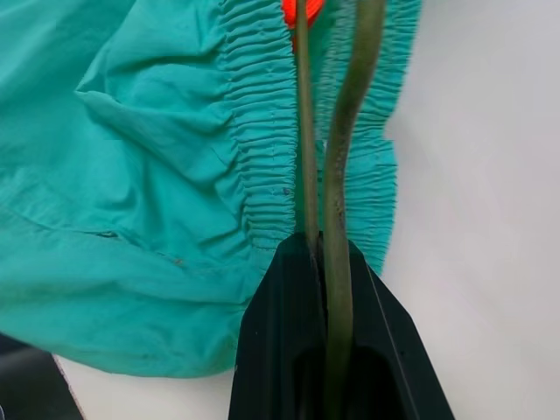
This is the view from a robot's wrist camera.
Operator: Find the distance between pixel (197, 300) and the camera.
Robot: Around 102 millimetres
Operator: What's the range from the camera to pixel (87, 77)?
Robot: Around 115 millimetres
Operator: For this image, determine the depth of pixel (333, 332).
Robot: Around 61 millimetres
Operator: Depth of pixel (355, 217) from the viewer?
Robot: Around 101 millimetres
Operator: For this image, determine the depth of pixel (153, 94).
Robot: Around 105 millimetres
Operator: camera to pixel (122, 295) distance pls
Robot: Around 106 millimetres
